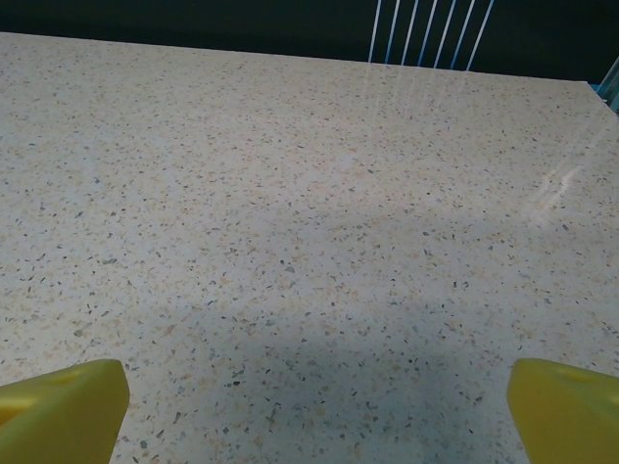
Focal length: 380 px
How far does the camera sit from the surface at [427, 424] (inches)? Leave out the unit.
6.5
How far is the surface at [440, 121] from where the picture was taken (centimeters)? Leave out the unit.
33.6
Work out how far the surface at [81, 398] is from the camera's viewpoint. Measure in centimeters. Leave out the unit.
7.8
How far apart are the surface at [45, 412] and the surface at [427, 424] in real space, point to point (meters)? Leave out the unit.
0.149
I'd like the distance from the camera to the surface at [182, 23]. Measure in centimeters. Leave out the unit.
41.4
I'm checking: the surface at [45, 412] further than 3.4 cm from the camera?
Yes
